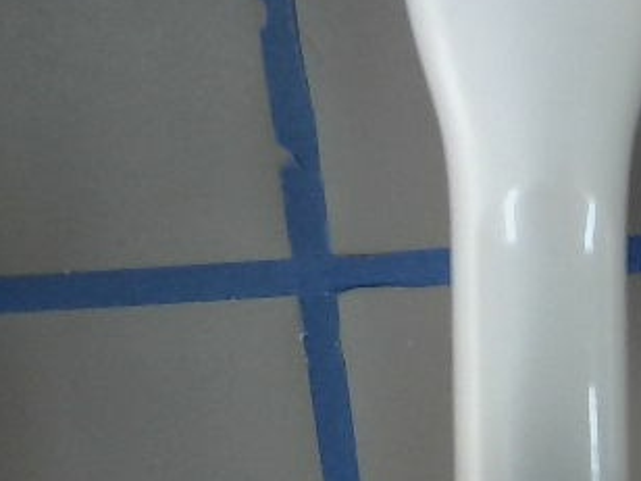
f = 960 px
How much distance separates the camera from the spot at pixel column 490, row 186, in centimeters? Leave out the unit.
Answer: 11.8
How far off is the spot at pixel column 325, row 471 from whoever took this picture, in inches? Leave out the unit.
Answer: 10.3
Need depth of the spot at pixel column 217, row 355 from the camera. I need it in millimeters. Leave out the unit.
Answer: 252
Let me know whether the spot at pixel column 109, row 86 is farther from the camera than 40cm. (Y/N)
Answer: N
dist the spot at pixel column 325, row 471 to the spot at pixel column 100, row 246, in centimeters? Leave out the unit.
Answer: 8.3
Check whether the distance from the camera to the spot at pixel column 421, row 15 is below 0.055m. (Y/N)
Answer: N
